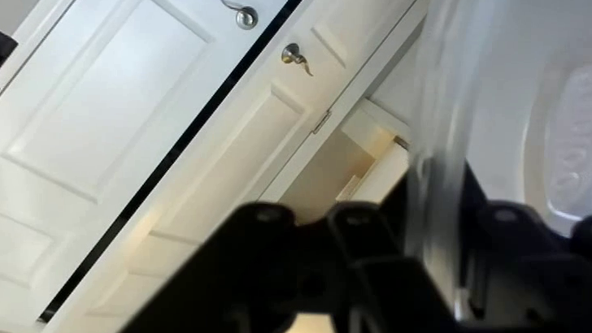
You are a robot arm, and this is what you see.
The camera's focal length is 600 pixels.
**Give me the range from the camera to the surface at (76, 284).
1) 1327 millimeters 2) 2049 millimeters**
2

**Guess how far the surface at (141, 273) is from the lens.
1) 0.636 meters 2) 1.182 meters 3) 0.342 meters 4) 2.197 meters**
4

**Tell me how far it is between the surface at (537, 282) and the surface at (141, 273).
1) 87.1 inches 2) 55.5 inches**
1

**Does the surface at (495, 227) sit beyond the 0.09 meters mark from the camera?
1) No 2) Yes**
2

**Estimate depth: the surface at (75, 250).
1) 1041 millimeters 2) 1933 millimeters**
2

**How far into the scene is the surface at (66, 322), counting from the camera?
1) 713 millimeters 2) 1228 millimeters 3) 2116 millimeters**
3

